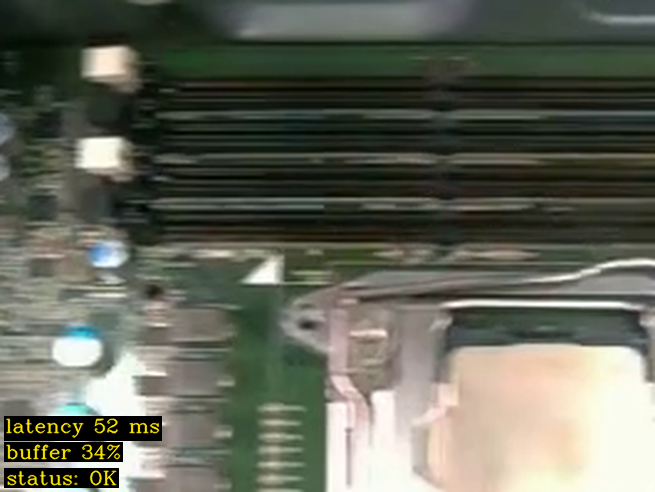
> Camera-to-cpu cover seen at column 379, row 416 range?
Its depth is about 19.2 centimeters.
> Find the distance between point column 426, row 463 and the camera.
I'd say 18.7 centimeters.
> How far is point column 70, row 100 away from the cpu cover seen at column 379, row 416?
approx 9.7 centimeters
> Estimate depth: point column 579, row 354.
19.1 centimeters, roughly.
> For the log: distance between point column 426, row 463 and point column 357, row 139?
Approximately 6.9 centimeters.
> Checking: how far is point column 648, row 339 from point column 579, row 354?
roughly 1.5 centimeters
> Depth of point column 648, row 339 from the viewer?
Roughly 19.3 centimeters from the viewpoint.
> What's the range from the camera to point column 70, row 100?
Estimated at 21.8 centimeters.
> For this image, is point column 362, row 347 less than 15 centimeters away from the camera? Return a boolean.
false
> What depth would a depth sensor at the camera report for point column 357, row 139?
21.0 centimeters.
